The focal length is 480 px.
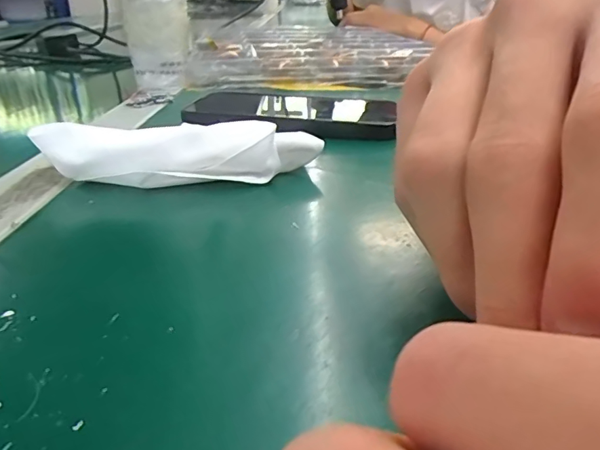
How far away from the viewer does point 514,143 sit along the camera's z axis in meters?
0.098

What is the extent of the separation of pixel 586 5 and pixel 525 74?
22 mm

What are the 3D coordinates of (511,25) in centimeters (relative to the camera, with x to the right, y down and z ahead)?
(5.2, -4.9, 11.7)

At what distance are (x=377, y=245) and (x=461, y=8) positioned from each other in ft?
3.037

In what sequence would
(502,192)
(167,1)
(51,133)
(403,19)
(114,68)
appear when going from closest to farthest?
(502,192)
(51,133)
(167,1)
(114,68)
(403,19)

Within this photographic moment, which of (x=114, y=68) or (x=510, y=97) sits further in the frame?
(x=114, y=68)

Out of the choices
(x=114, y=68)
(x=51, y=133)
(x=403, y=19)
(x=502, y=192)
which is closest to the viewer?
(x=502, y=192)

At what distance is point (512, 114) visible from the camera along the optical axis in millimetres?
101

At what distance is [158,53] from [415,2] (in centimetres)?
78.8

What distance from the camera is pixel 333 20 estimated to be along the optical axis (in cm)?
105.0

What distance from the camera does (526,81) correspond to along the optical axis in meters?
0.105

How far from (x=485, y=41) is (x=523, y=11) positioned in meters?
0.012

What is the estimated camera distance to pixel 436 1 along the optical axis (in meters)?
1.016

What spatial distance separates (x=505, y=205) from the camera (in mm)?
96

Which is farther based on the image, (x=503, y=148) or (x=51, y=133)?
(x=51, y=133)

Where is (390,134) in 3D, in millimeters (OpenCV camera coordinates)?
(57, -57, 302)

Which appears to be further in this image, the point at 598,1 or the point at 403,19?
the point at 403,19

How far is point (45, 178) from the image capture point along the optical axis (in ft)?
0.802

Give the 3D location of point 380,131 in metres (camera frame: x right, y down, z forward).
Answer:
(0.051, -0.059, 0.304)

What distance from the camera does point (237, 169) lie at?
234mm

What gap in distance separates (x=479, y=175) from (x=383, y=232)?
9.1cm

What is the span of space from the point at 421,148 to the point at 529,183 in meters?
0.025

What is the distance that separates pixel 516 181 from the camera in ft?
0.314
